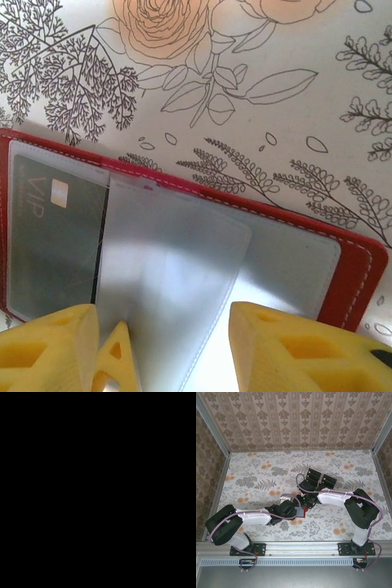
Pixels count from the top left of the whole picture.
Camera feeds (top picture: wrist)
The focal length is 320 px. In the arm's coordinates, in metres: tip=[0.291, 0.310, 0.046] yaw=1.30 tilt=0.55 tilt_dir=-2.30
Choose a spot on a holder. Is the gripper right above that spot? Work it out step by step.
Holder: at (361, 270)
Spot straight below the gripper: (199, 278)
Offset right in the image ≈ 0.051 m
Offset up in the image ≈ 0.012 m
Image right, in the arm's axes = (cos(yaw), sin(yaw)) = (cos(1.30), sin(1.30)) = (0.267, 0.964)
Image up, in the arm's axes = (-sin(yaw), cos(yaw)) = (-0.964, 0.267)
Move = offset right · image right + offset up · image up = 0.051 · (0.267, 0.964) + 0.012 · (-0.964, 0.267) = (0.002, 0.052) m
Goal = tip + move = (0.291, 0.310) + (0.002, 0.052) = (0.293, 0.362) m
Length of the move = √(0.002² + 0.052²) = 0.052 m
Lined up (within 0.02 m)? 0.052 ≥ 0.02, so no
